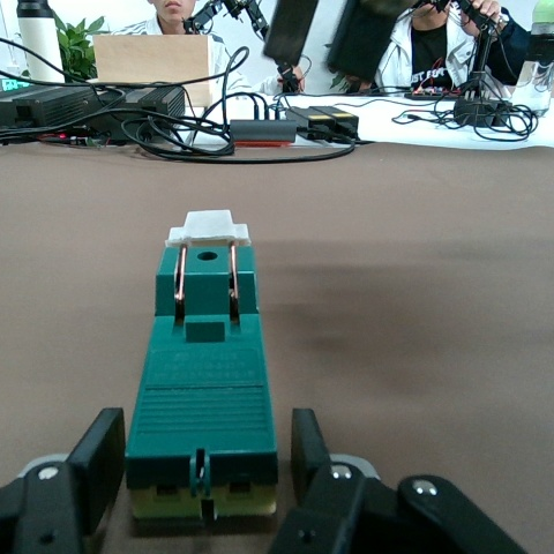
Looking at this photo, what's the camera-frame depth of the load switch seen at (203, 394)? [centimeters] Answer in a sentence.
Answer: From the viewpoint of this photo, the load switch seen at (203, 394) is 14.5 cm away.
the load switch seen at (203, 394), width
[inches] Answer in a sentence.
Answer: Edge to edge, the load switch seen at (203, 394) spans 1.7 in.
